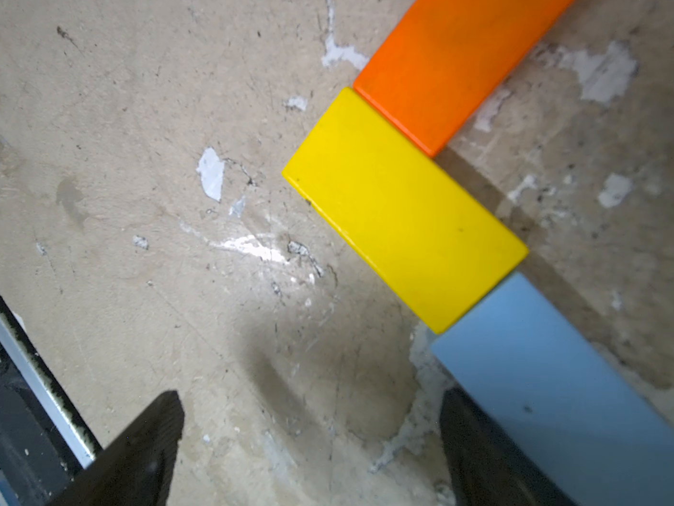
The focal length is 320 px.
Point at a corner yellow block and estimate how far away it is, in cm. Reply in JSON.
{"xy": [439, 248], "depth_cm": 8.2}
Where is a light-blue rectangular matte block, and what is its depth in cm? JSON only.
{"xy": [593, 434], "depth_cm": 7.5}
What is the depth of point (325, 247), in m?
0.108
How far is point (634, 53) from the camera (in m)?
0.079
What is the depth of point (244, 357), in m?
0.120
